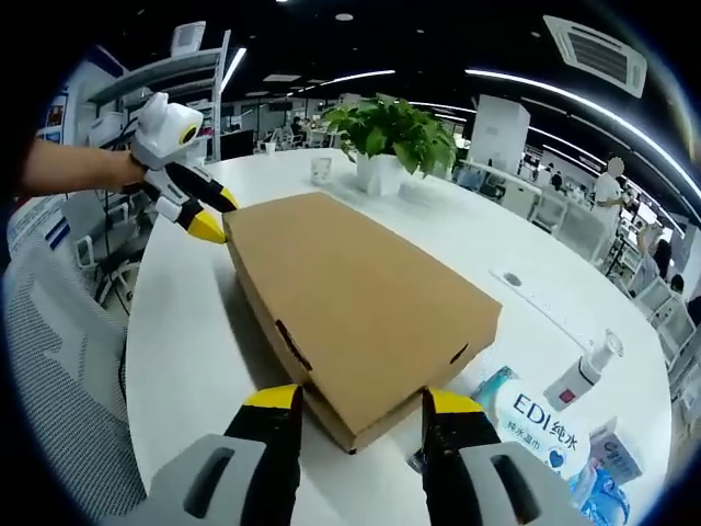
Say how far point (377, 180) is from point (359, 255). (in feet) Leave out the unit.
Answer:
1.7
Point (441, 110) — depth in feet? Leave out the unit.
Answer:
15.1
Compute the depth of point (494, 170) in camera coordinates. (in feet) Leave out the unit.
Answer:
9.4
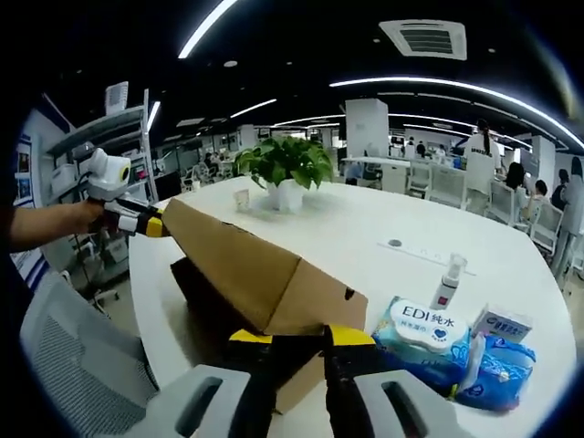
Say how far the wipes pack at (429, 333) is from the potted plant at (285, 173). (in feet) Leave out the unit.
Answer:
1.9
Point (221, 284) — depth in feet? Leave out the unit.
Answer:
0.3
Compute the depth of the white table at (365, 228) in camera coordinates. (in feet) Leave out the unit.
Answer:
1.9
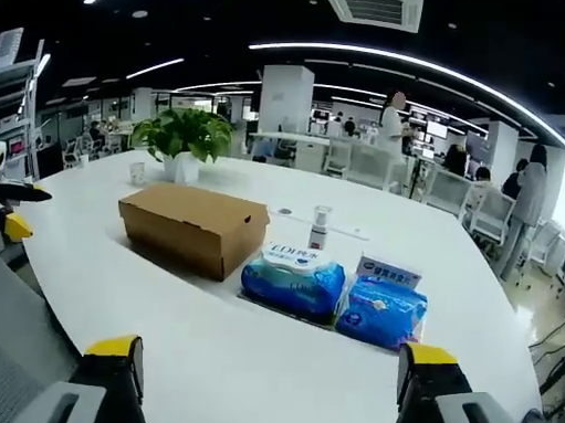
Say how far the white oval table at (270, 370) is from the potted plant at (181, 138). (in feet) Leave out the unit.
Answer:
2.5
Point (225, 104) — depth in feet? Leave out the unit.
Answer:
18.7
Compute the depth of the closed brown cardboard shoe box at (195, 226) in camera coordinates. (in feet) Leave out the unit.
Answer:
1.1
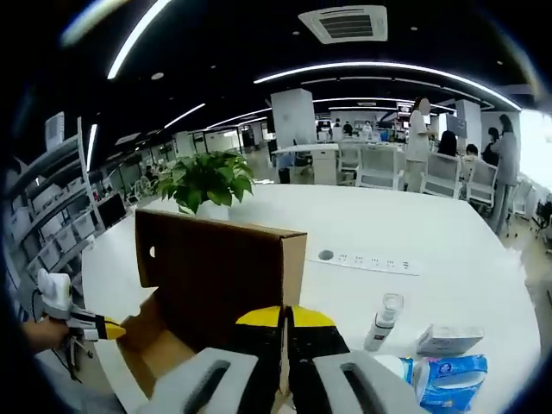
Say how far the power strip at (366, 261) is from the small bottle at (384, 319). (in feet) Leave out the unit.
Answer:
0.8
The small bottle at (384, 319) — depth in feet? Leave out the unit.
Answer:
0.6
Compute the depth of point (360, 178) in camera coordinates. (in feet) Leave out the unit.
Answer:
6.5
